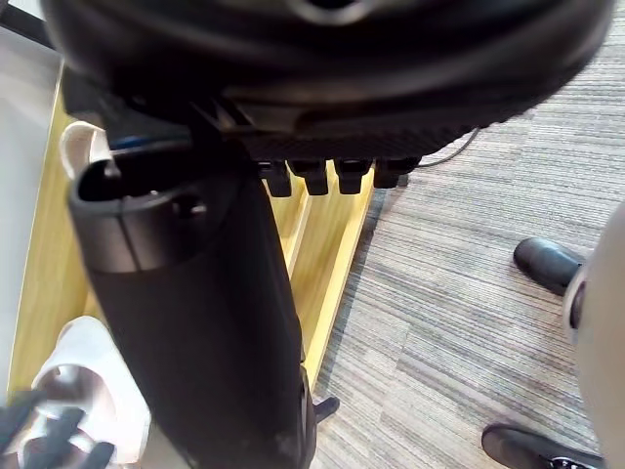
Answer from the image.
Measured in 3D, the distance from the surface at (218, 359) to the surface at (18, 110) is 18.5 inches.
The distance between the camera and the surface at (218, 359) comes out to 2.3 inches.
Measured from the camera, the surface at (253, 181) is 2.4 inches away.
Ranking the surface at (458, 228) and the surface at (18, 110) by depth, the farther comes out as the surface at (458, 228).
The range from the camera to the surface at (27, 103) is 13.4 inches.
